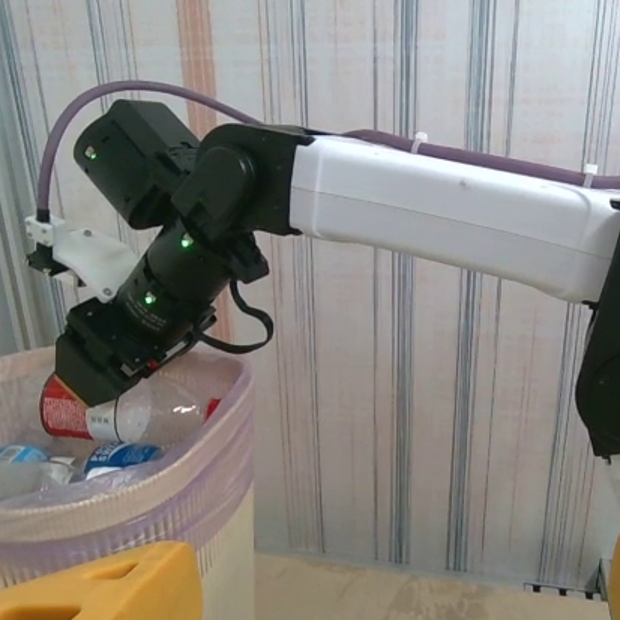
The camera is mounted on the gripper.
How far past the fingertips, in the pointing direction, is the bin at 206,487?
9.0 in
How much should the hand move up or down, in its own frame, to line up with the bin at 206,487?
6.9 in down
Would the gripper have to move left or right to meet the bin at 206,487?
left
